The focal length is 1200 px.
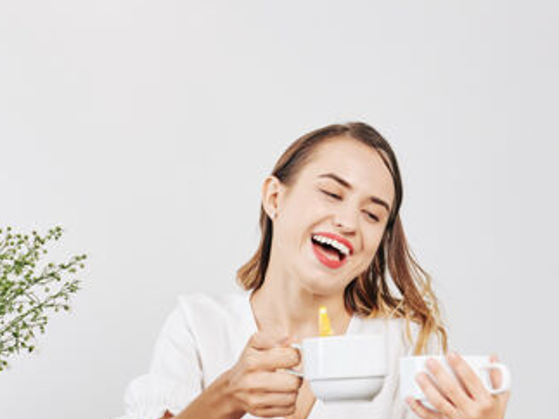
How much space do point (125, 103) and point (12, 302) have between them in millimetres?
1613

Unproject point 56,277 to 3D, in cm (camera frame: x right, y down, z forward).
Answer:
(-29, 9, 154)

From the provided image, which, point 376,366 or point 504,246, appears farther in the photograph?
point 504,246

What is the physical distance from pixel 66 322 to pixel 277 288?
3.59ft

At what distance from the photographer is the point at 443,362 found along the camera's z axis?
120cm

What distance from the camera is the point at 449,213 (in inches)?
132

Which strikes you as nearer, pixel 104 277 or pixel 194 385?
pixel 194 385

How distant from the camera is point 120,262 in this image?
117 inches

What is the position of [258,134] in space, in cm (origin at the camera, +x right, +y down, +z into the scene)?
(-5, -20, 316)

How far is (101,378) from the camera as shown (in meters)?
2.91

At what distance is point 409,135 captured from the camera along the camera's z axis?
334 cm

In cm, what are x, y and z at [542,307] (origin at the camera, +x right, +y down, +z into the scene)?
(75, 28, 341)

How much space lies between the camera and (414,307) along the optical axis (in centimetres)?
199

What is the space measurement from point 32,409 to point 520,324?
1.38 meters

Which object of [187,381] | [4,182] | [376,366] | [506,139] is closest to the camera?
[376,366]

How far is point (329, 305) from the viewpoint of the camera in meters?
1.93

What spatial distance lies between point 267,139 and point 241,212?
8.2 inches

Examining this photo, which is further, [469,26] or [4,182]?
[469,26]

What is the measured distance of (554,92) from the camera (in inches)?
139

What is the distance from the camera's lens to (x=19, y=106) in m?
2.96

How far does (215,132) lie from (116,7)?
15.7 inches

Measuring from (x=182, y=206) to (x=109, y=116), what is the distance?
0.29 meters

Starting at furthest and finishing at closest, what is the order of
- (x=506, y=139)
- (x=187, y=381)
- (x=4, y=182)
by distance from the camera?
(x=506, y=139) → (x=4, y=182) → (x=187, y=381)
